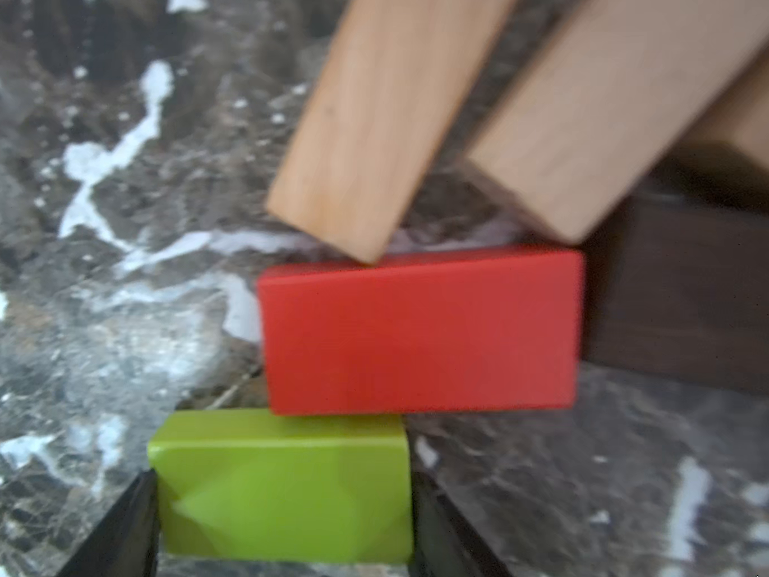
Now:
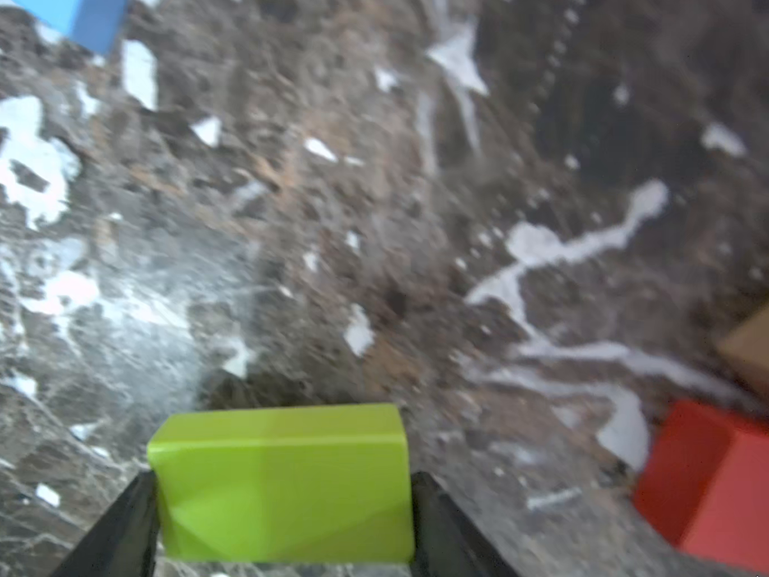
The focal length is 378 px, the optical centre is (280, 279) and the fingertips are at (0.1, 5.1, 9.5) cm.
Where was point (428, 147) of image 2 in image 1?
out of view
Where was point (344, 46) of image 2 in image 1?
out of view
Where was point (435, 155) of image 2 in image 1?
out of view
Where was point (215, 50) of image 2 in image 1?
out of view
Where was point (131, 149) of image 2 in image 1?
out of view
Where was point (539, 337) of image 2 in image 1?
[133, 249]
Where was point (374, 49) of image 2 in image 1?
out of view
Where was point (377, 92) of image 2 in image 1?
out of view
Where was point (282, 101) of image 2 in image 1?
out of view
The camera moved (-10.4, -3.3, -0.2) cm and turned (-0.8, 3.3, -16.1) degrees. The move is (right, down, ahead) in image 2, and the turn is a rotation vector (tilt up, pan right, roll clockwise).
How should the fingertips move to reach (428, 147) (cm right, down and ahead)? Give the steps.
Same point in image 1: out of view, so can't triangulate
Estimated depth ~ 9.1 cm
Right of the camera ~ 3.6 cm
Down from the camera ~ -2.9 cm
From the fingertips = (right, down, depth) - fingertips = (3.6, -2.9, 9.1) - (0.1, 5.1, 9.5) = (3.5, -8.0, -0.4) cm
Is that point where the fingertips would close? no
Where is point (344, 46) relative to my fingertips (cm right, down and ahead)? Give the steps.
Same point in image 1: out of view, so can't triangulate
Estimated depth ~ 8.9 cm
Right of the camera ~ 1.5 cm
Down from the camera ~ -5.1 cm
From the fingertips = (right, down, depth) - fingertips = (1.5, -5.1, 8.9) - (0.1, 5.1, 9.5) = (1.4, -10.2, -0.6) cm
Is that point where the fingertips would close? no
